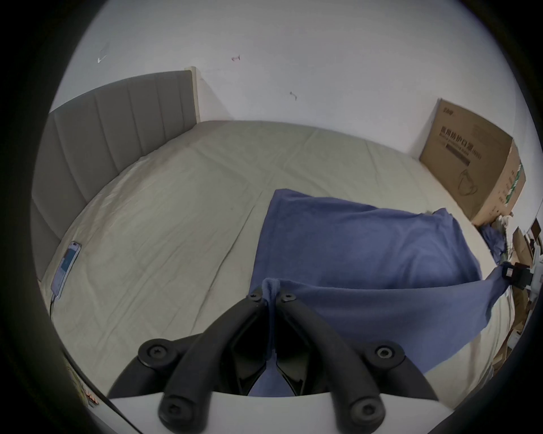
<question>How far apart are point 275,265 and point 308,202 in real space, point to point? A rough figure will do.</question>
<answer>14 centimetres</answer>
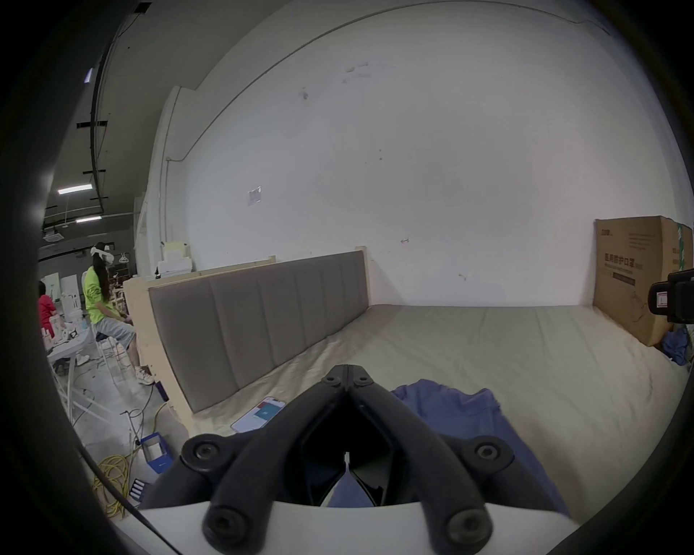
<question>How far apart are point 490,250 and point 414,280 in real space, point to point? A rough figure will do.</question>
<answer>49 centimetres</answer>
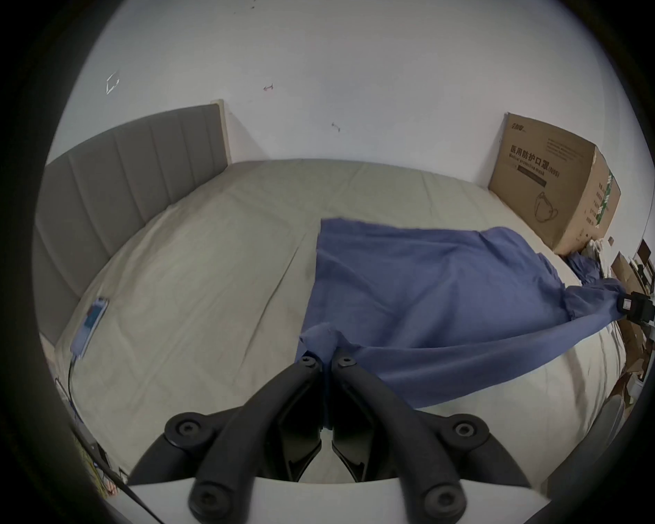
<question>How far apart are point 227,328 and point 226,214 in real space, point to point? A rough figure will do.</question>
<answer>34 centimetres</answer>
